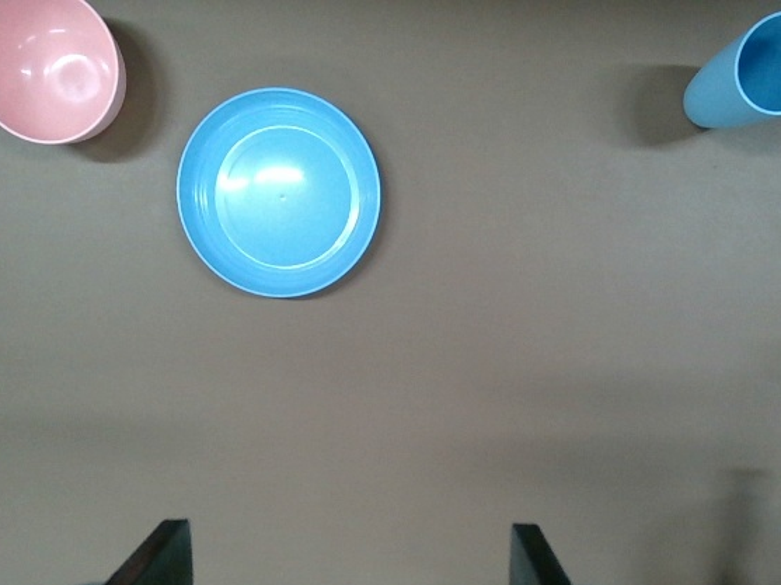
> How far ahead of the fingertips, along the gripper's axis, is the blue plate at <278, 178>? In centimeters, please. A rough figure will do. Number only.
40
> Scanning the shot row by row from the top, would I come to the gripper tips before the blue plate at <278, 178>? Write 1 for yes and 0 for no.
0
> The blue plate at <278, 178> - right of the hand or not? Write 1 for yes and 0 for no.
0
